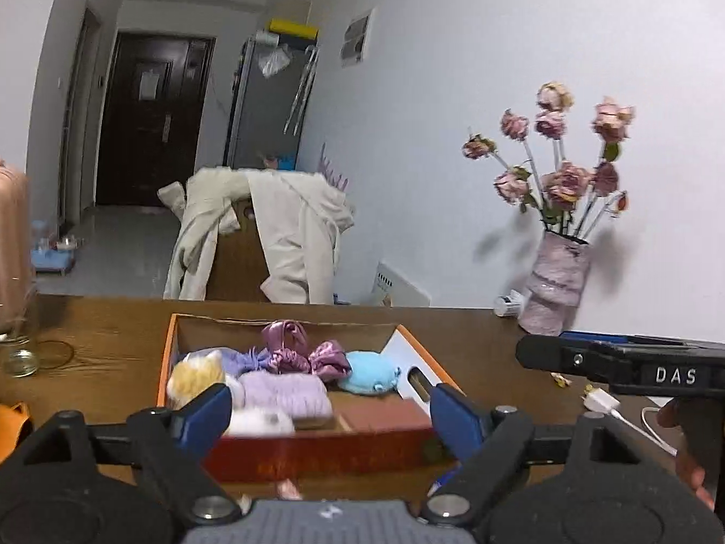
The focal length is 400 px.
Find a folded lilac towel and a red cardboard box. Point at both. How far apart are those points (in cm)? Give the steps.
Folded lilac towel: pixel (287, 394), depth ≈ 42.4 cm
Red cardboard box: pixel (323, 456), depth ≈ 35.4 cm
Difference across the image ≈ 5.8 cm
Depth difference = 42.4 - 35.4 = 7.0 cm
Total distance = sqrt(difference across the image^2 + depth difference^2) = sqrt(5.8^2 + 7.0^2) = 9.1 cm
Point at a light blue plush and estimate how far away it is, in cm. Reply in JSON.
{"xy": [369, 381], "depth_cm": 51.5}
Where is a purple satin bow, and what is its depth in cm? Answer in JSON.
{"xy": [301, 352], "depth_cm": 50.6}
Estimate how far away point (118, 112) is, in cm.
376.3
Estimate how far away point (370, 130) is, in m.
1.909
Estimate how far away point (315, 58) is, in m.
2.746
